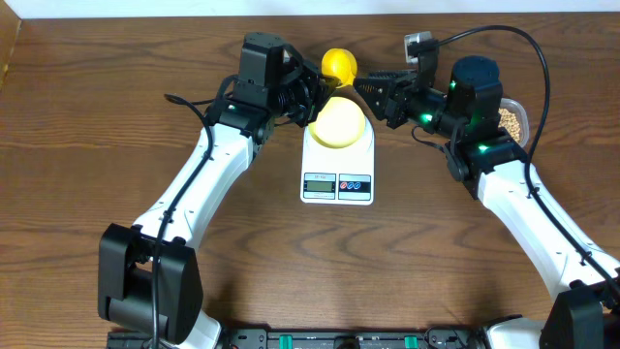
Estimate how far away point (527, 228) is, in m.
0.491
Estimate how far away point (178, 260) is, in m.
0.423
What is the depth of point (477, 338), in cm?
70.2
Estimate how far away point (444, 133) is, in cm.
63.7
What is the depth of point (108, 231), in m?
0.437
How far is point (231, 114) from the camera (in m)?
0.574
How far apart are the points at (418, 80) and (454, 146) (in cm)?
12.9
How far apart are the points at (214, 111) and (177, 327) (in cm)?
26.9
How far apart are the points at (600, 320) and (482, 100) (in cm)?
27.0
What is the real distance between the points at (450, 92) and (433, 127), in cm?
7.6
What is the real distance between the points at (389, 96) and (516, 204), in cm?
24.0
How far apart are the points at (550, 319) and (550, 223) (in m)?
0.099
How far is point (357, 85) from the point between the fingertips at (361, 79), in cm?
2.4
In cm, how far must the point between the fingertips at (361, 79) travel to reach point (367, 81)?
3.8
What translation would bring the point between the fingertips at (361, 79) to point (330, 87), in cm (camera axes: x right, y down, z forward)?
-5.1, 1.3, -0.3
